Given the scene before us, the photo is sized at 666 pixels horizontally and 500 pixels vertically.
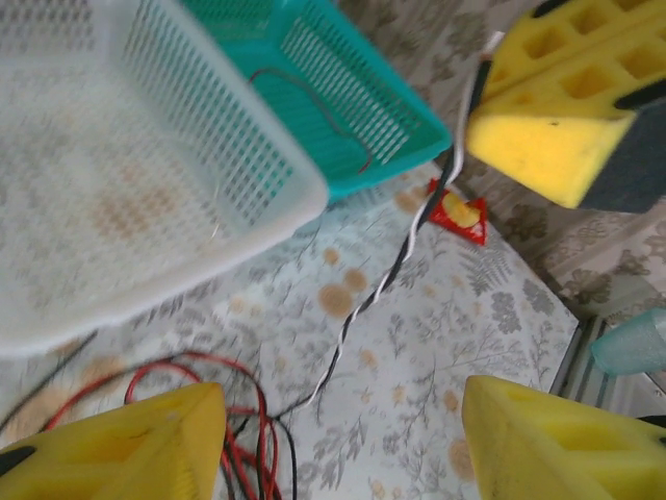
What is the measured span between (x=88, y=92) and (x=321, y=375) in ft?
1.221

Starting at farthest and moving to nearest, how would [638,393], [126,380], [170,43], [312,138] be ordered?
[638,393] → [312,138] → [170,43] → [126,380]

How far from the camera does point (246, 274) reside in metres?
0.396

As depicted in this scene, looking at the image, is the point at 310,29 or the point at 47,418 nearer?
the point at 47,418

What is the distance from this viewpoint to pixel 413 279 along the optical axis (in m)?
0.503

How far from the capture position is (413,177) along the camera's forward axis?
2.049 ft

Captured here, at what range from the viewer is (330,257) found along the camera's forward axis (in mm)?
458

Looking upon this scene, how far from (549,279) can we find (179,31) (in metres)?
0.653

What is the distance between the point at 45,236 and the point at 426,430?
1.247 feet

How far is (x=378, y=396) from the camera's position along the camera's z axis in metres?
0.392

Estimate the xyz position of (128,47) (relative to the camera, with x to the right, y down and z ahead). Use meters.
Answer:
(-0.222, -0.217, 0.428)

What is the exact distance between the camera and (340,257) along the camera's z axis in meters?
0.466

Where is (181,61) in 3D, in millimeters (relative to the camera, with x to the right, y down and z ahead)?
(-152, -185, 396)

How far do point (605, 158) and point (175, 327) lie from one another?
32.3 cm

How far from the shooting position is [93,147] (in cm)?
38.4

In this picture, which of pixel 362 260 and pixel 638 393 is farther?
pixel 638 393

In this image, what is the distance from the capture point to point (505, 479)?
7.3cm

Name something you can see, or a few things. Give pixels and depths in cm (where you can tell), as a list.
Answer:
- table [437, 344]: 46.4 cm
- cables [260, 416]
- teal basket [385, 115]: 56.0 cm
